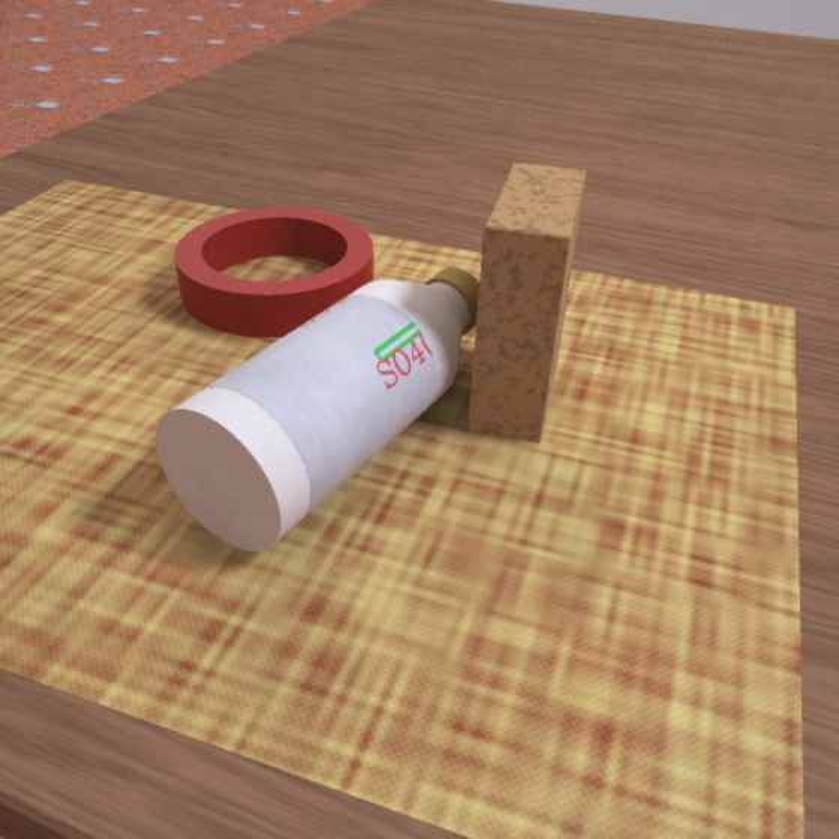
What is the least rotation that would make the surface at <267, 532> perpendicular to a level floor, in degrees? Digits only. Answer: 0
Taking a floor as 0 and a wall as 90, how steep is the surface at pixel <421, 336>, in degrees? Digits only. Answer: 48
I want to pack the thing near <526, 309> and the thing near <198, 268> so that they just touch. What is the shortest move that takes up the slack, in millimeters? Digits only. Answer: 76
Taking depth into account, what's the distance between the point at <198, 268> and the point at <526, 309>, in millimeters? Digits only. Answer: 185
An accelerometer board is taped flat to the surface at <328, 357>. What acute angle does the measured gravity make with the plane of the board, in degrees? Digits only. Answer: 71
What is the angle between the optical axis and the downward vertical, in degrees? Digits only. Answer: 53
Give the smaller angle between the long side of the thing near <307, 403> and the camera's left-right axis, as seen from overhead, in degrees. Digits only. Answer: 57
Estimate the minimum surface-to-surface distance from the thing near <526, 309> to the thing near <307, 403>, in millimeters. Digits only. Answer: 4
